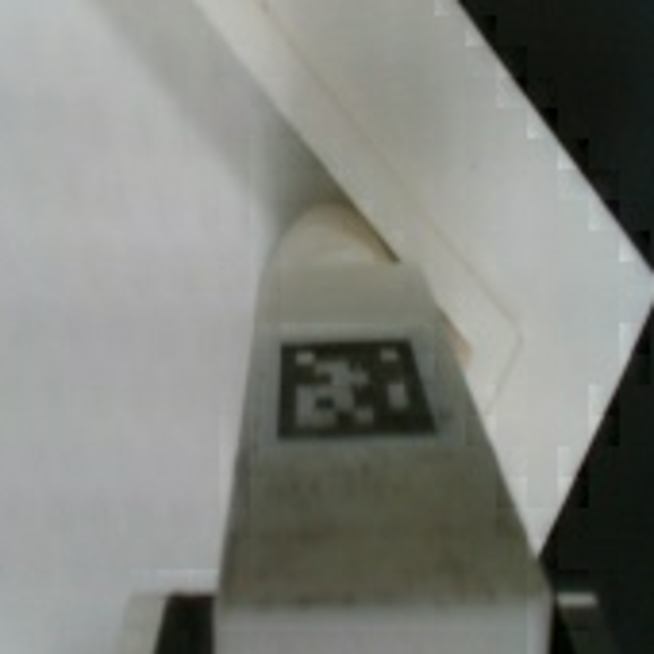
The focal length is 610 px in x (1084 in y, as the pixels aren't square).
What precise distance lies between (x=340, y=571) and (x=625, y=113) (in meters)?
0.11

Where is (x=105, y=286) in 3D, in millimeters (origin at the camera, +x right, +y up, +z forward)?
(-51, 5, 138)

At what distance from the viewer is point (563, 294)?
0.12m

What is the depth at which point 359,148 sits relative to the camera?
112 mm

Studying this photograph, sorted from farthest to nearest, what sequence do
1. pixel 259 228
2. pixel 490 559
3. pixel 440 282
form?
pixel 259 228 > pixel 440 282 > pixel 490 559

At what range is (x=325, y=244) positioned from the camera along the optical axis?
123 millimetres

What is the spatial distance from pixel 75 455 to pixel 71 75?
0.05 metres

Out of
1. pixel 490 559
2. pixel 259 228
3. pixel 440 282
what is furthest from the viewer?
pixel 259 228

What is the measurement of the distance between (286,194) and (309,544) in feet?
0.26

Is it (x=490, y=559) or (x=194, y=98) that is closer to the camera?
(x=490, y=559)

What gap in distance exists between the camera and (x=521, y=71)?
0.14 m

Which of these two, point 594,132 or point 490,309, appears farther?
point 594,132

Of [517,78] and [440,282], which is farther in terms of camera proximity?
[517,78]

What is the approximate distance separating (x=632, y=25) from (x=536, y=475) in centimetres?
6.2

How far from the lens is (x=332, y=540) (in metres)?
0.06

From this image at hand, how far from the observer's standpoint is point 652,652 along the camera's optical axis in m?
0.17

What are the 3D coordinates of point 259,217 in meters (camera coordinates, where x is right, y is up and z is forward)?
(-0.015, 0.014, 0.138)

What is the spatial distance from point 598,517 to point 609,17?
7.1 cm

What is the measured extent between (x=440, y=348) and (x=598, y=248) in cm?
4.7

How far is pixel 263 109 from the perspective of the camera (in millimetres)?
133

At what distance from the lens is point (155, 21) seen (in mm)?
129

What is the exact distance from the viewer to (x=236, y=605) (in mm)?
58

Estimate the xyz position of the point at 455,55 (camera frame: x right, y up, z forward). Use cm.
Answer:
(2.3, 2.8, 11.0)
